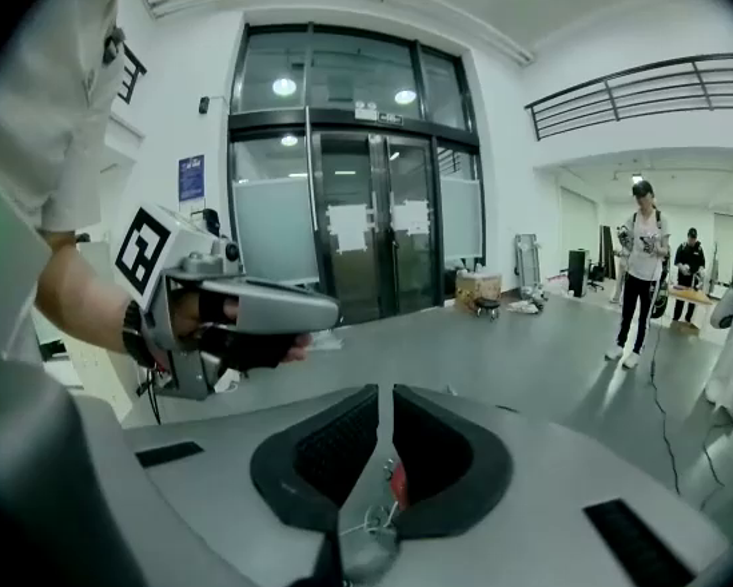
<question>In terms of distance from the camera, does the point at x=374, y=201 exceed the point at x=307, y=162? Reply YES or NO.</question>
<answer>YES</answer>
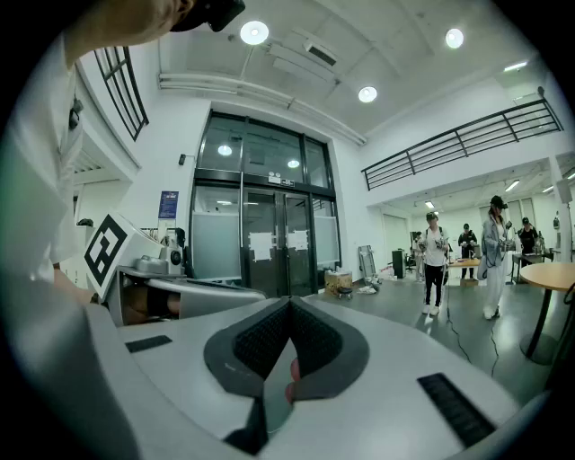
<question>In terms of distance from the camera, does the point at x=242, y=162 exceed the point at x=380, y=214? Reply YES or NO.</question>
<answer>NO</answer>
